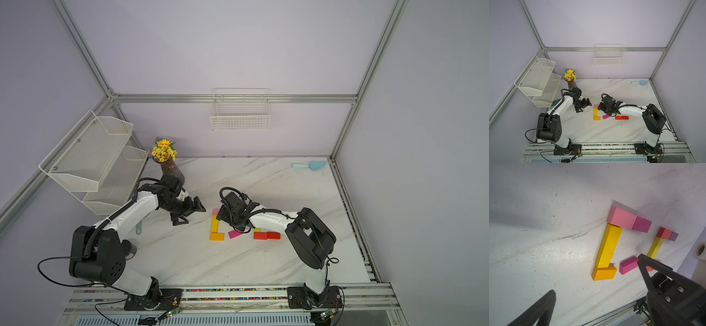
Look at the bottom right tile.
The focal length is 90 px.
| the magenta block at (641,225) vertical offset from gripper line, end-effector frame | 2.8 centimeters up |
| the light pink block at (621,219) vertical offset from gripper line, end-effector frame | 4.7 centimeters up |
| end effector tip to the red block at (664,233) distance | 27.7 centimeters |
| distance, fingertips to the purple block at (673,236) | 34.8 centimeters |
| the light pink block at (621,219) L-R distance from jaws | 3.8 centimeters right |
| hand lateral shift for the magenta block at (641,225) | 9.1 centimeters right |
